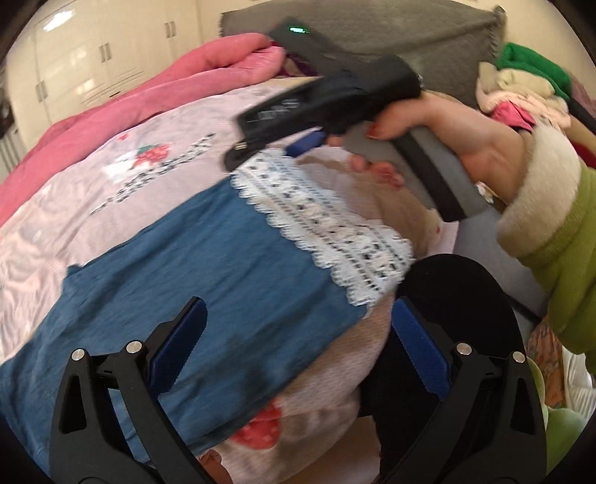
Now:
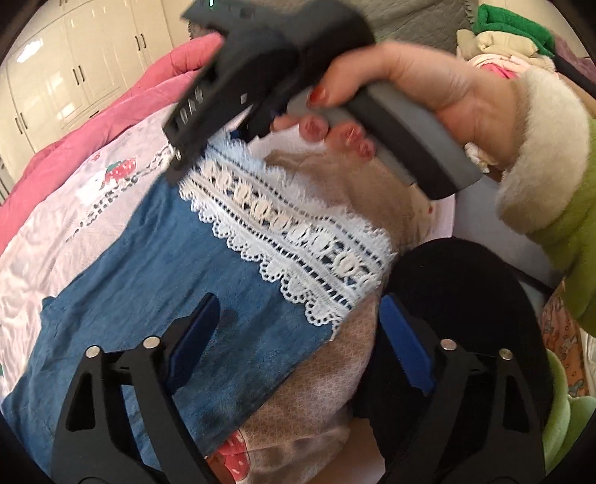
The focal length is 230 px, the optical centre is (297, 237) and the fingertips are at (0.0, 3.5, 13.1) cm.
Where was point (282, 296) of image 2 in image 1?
[331, 280]
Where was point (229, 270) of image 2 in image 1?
[286, 256]
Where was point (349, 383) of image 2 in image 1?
[370, 360]
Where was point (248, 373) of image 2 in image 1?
[297, 342]
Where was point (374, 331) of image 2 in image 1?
[389, 323]
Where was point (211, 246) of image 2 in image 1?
[269, 234]
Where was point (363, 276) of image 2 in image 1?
[391, 271]
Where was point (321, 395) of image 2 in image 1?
[348, 368]
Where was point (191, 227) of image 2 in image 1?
[249, 215]
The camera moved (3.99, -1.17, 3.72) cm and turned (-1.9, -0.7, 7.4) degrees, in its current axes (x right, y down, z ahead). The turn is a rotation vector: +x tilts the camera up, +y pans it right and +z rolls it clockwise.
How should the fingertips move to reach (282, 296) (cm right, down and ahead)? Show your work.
Same point in image 1: (331, 280)
Lens distortion: small
Corrected for the turn = (331, 280) rotated by (1.9, 0.7, -7.4) degrees = (338, 267)
Disparity in x = 338 - 282 = 56 px
Pixels from centre = 338 - 297 = 41 px
Depth = (focal length · move right - pixels from centre · move ahead) / disparity = (230 · 3.99 - 41 · 3.72) / 56 = (917.7 - 152.52) / 56 = 765.18 / 56 = 13.7 cm
Right of the camera = (x - centre x) · depth / focal length = (282 - 297) · 13.7 / 230 = -0.9 cm
Down from the camera = (y - centre y) · depth / focal length = (296 - 237) · 13.7 / 230 = 3.5 cm
From the fingertips = (right, down, depth) - fingertips = (-0.9, 3.5, 13.7) - (0.0, 3.5, 13.1) = (-0.9, 0.0, 0.6) cm
Between the fingers? maybe
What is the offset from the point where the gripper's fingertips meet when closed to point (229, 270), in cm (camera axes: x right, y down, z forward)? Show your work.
Same point in image 1: (286, 256)
Lens distortion: small
Corrected for the turn = (286, 256) rotated by (1.9, 0.7, -7.4) degrees = (291, 249)
Disparity in x = 291 - 229 = 62 px
Pixels from centre = 291 - 297 = -6 px
Depth = (focal length · move right - pixels from centre · move ahead) / disparity = (230 · 3.99 - (-6) · 3.72) / 62 = (917.7 - (-22.32)) / 62 = 940.02 / 62 = 15.2 cm
Right of the camera ≈ -4.7 cm
Down from the camera ≈ 2.3 cm
From the fingertips = (right, down, depth) - fingertips = (-4.7, 2.3, 15.2) - (0.0, 3.5, 13.1) = (-4.7, -1.2, 2.1) cm
Between the fingers? no
